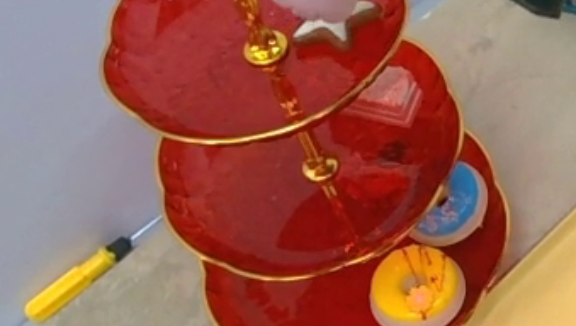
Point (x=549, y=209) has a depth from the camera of 54 centimeters.
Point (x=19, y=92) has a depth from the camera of 56 centimeters.
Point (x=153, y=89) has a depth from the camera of 39 centimeters.
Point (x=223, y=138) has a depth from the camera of 35 centimeters.
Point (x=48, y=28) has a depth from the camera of 55 centimeters.
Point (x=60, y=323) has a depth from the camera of 63 centimeters.
